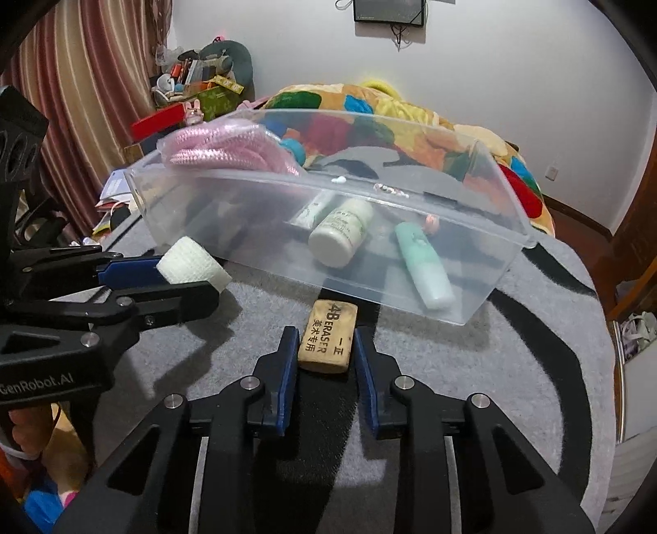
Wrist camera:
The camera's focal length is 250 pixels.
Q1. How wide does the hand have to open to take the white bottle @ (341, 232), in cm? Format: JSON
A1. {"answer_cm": 2.1}

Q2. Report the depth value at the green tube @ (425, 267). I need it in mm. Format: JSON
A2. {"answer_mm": 113}

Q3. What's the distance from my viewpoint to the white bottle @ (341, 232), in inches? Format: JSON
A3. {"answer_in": 4.6}

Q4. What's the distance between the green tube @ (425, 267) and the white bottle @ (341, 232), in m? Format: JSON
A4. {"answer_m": 0.043}

